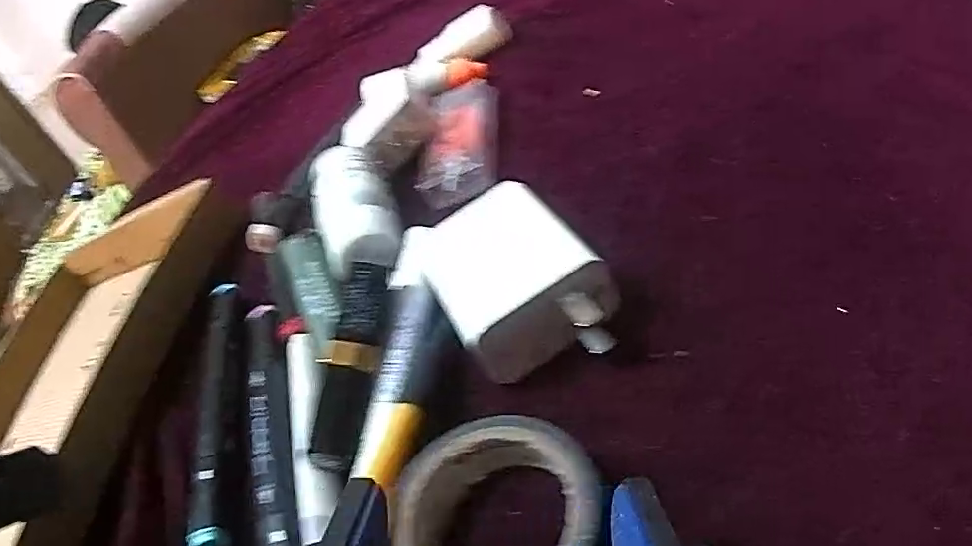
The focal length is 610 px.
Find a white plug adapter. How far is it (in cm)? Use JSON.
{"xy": [515, 279], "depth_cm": 17.6}
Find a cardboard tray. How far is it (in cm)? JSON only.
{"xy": [68, 374], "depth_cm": 33.2}
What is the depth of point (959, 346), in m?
0.13
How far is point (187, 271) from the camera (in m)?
0.31
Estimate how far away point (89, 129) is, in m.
1.22
